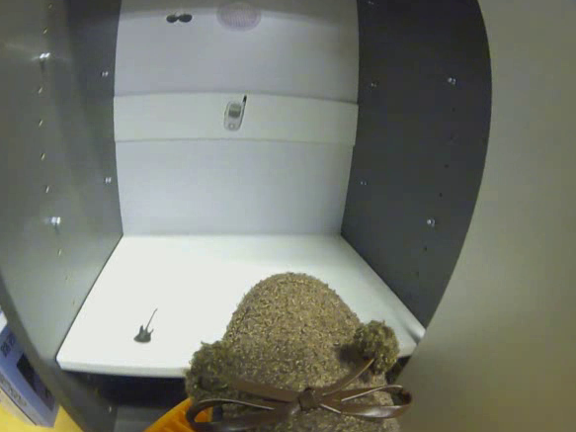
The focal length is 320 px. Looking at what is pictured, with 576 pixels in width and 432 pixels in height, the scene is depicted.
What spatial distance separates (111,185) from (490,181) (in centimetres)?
42.2

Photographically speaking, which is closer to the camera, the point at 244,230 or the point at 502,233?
the point at 502,233

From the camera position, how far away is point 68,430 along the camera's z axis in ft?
1.06

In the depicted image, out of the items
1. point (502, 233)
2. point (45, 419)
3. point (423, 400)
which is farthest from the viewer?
point (45, 419)

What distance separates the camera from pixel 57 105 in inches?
8.18

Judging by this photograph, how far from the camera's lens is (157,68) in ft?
1.21

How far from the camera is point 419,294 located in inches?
11.76

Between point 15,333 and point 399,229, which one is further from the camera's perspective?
point 399,229

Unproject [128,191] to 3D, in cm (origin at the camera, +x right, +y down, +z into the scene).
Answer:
(-22.5, -4.6, 42.4)

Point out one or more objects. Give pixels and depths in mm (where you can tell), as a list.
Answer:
- thin brown bow (300, 402)
- fuzzy brown shoe (293, 349)
- shoe cabinet (229, 130): 425 mm
- cabinet door (566, 280)
- pale bottom shelf (190, 289): 312 mm

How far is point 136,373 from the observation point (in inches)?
7.80

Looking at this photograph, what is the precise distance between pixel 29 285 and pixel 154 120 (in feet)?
1.01

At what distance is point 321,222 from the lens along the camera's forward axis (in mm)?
513

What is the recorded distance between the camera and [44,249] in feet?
0.64

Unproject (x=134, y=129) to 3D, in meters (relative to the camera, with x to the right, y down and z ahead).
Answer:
(-0.202, -0.141, 0.394)

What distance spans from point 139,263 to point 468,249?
0.35 meters

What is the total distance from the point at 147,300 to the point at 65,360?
111 millimetres

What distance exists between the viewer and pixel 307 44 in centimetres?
39.8
